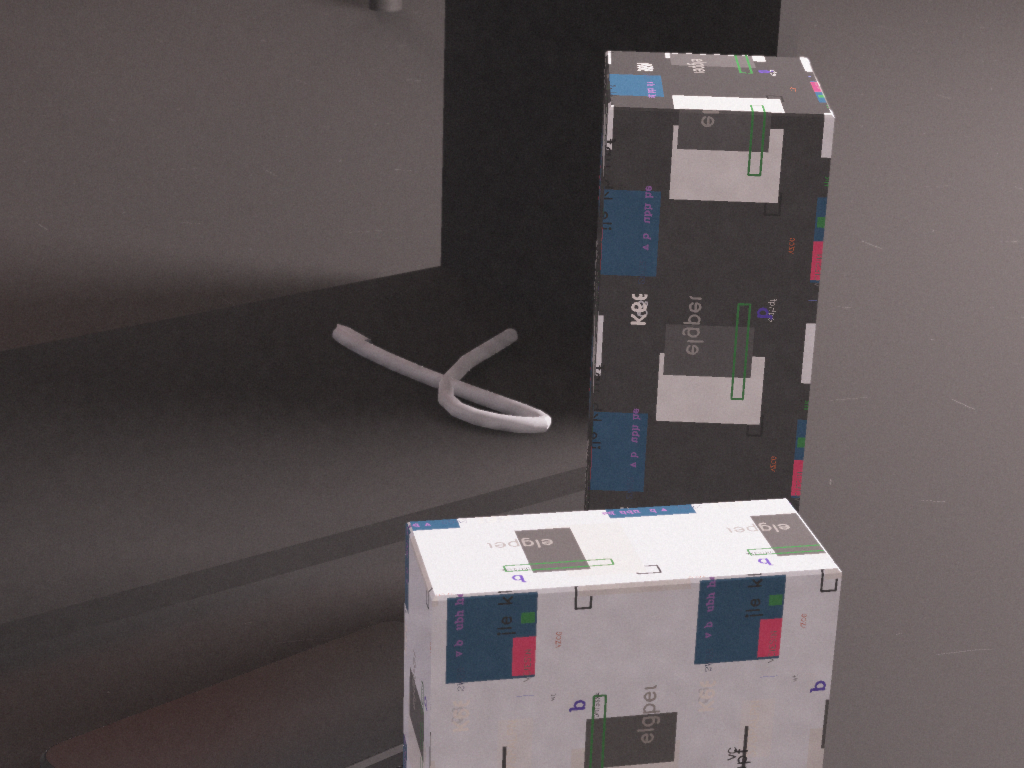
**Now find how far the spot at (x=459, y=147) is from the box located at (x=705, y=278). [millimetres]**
402 mm

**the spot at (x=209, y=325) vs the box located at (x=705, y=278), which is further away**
the spot at (x=209, y=325)

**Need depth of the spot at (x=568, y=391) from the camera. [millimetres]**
906 mm

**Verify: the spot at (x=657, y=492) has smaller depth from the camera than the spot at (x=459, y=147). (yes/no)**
yes

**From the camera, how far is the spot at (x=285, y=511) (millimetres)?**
785 mm

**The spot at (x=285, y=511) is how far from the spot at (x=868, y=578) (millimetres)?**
224 mm

